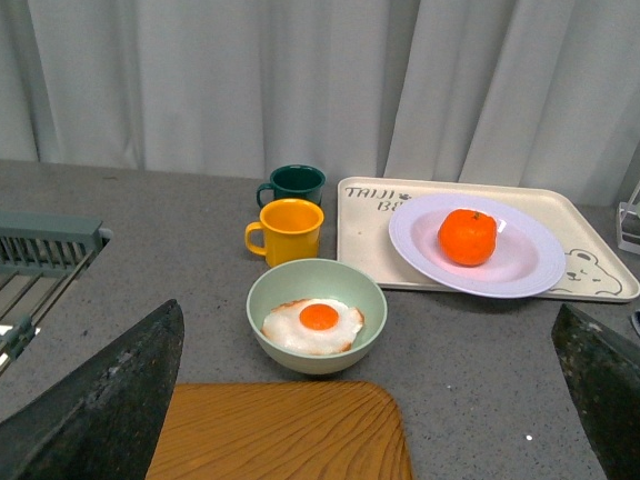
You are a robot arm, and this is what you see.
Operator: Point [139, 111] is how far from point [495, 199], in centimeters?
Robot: Approx. 59.5 cm
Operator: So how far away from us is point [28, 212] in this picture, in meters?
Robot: Approx. 0.627 m
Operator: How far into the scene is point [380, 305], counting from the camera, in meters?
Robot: Approx. 0.435 m
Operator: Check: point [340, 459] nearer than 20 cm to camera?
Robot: No
